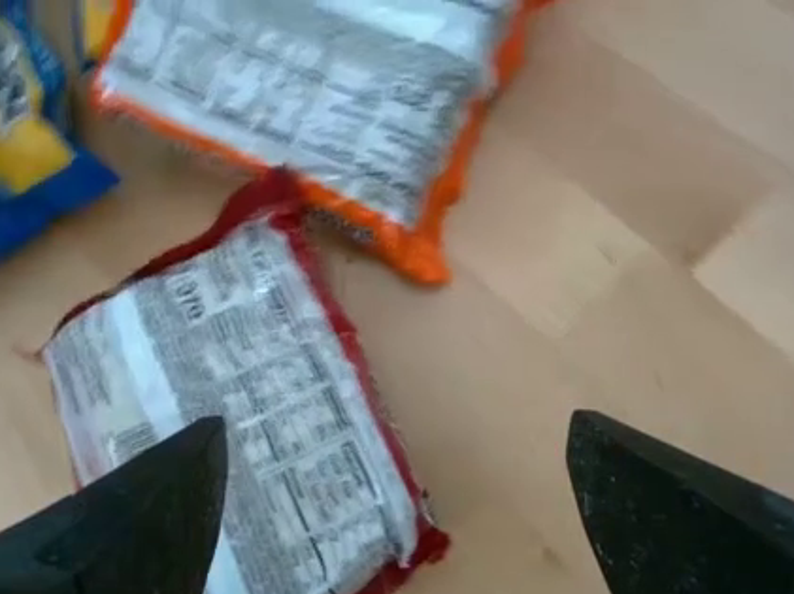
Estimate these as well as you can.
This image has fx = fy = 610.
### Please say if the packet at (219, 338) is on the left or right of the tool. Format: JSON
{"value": "left"}

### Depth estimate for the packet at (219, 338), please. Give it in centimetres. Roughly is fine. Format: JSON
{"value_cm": 19}

